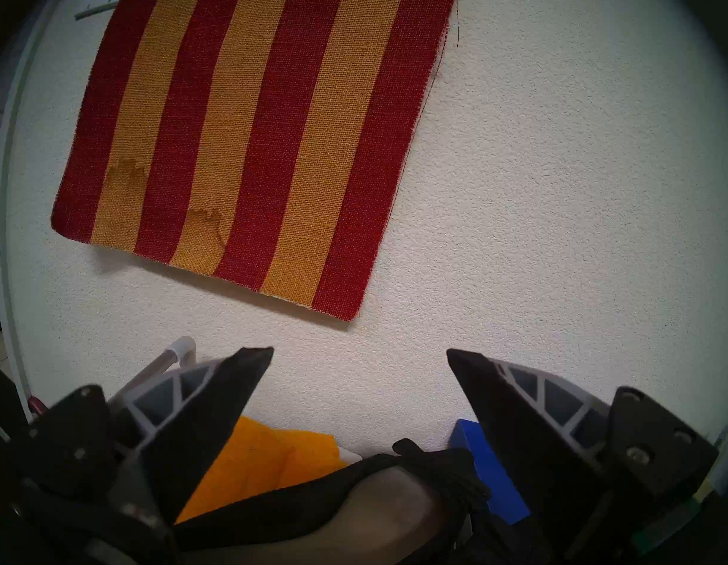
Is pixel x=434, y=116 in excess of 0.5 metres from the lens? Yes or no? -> No
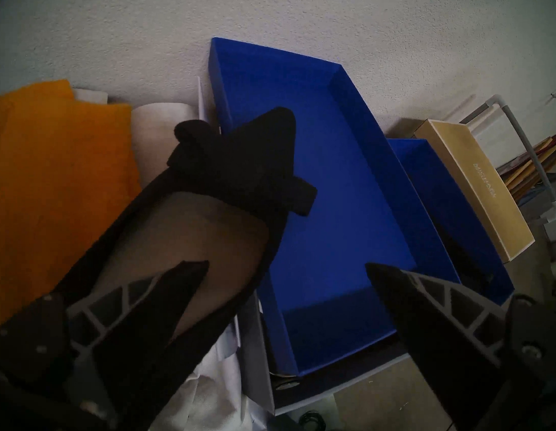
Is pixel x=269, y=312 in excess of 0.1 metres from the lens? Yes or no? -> Yes
